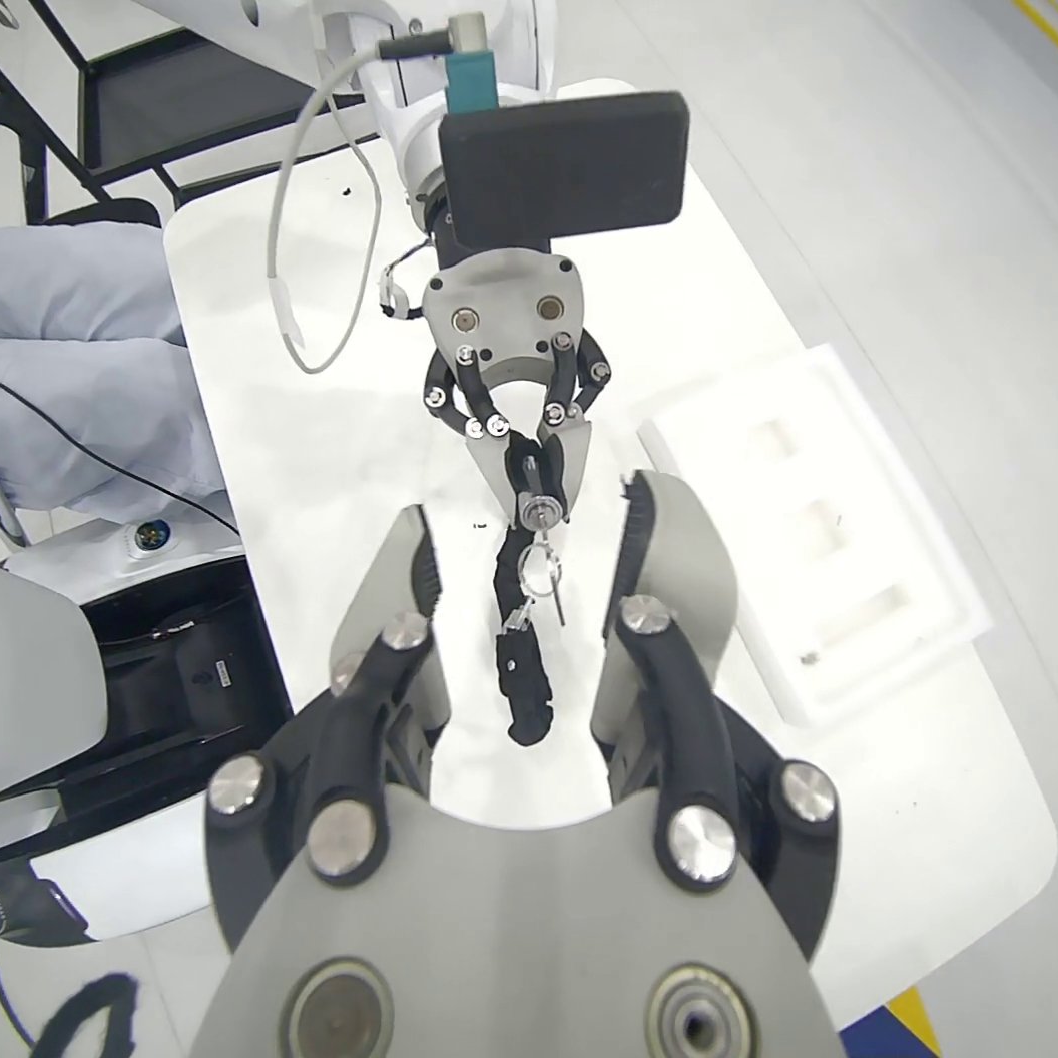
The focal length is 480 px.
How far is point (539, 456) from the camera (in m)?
0.239
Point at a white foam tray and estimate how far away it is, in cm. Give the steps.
Location: (856, 582)
Edges: (734, 374), (897, 687)
Span in pixels = √((897 - 734)² + (687 - 374)²) = 353 px
True span ≈ 31.3 cm
Depth = focal length · true span / span in pixels = 480 · 31.3 / 353 = 42.6 cm
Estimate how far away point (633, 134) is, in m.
0.121
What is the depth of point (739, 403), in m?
0.448
